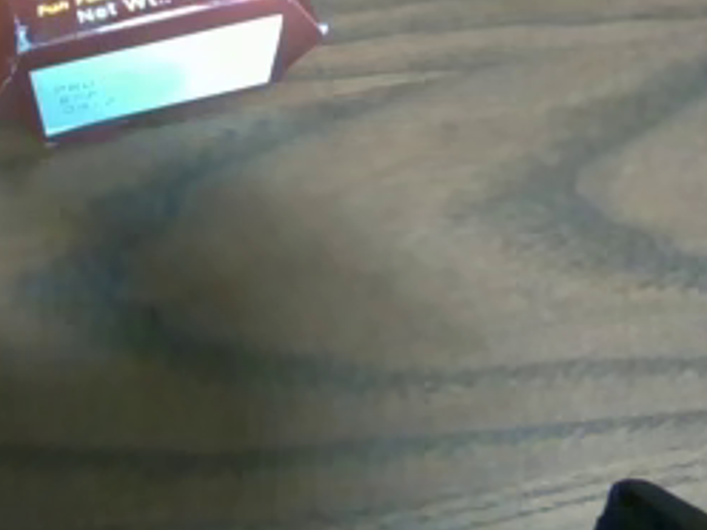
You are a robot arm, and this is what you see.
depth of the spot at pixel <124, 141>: 21.5 cm
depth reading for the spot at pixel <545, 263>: 23.0 cm
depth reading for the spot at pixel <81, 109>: 19.9 cm
